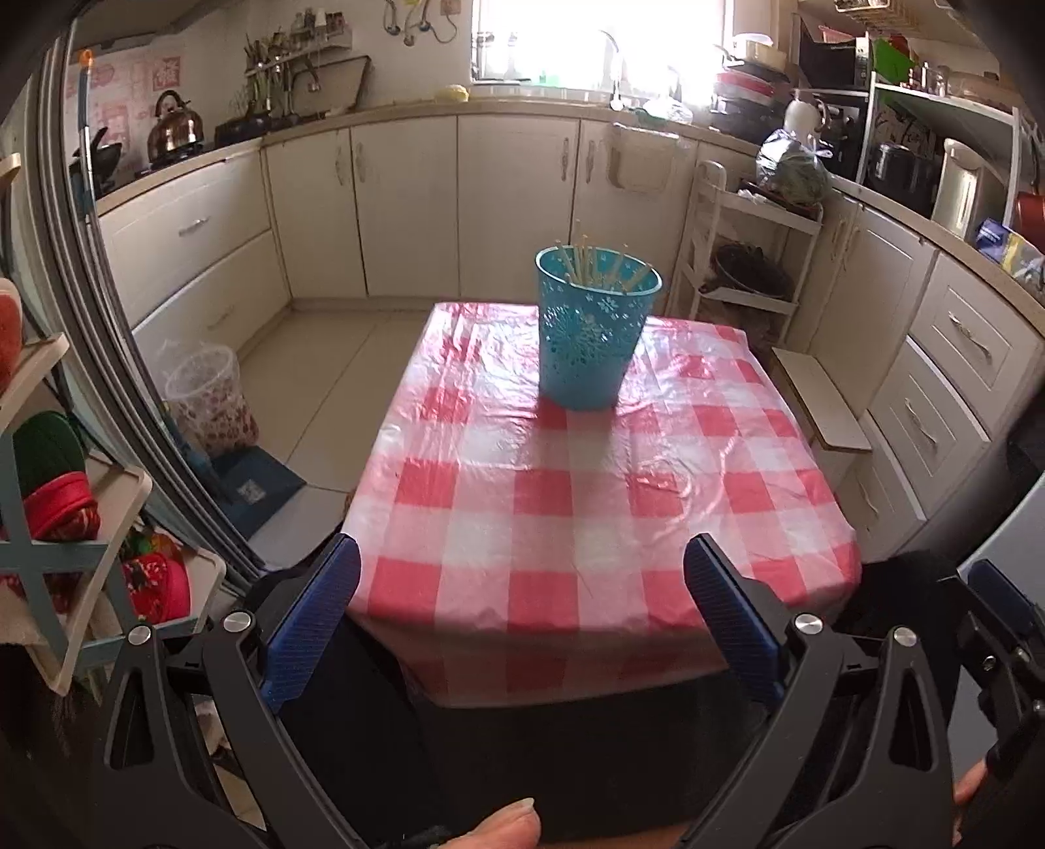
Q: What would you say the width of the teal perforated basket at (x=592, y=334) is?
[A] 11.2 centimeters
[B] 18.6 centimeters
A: A
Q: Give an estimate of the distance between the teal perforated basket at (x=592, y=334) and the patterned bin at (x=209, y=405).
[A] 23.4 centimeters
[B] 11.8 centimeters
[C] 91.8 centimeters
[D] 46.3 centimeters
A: C
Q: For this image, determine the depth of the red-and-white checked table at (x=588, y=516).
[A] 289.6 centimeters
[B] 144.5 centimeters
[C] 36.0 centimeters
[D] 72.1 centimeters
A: C
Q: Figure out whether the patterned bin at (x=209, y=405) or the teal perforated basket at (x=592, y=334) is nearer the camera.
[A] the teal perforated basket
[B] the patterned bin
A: A
